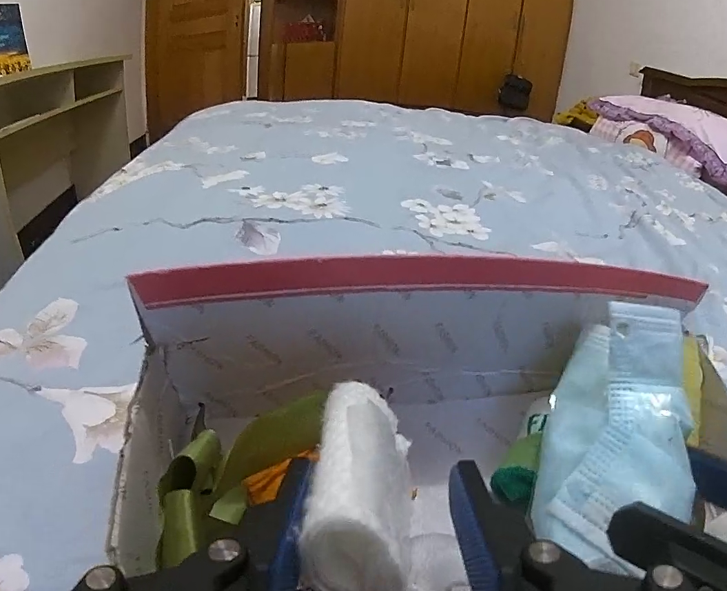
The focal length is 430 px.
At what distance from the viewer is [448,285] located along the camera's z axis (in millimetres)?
169

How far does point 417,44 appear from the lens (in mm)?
2438

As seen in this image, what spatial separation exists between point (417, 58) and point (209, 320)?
9.398 feet

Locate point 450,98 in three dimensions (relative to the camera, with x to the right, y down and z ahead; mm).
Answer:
(575, -1383, 2659)

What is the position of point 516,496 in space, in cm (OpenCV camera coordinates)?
(6.5, 8.3, 15.5)

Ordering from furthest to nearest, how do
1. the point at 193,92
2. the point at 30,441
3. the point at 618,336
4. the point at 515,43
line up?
the point at 193,92 → the point at 515,43 → the point at 30,441 → the point at 618,336

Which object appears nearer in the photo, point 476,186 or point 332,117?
point 476,186

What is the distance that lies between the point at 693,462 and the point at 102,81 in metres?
2.210

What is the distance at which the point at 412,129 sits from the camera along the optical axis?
2.931ft

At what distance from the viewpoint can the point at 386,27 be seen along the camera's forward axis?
7.748 ft

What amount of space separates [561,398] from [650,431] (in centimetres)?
4.3

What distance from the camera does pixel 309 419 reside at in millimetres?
154

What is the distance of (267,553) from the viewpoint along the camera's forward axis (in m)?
0.071

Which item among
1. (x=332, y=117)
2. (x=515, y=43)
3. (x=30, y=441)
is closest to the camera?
(x=30, y=441)

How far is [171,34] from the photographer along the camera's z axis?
2468mm

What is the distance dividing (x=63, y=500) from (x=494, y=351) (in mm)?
224

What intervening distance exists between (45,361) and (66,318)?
46 mm

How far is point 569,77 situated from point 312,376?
10.559 feet

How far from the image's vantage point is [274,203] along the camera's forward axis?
0.426 meters

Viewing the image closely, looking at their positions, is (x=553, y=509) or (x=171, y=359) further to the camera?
(x=171, y=359)

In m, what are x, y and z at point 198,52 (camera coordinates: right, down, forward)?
(-1.187, -1.804, 2.537)

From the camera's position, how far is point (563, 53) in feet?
8.186

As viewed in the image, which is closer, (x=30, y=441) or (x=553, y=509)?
(x=553, y=509)
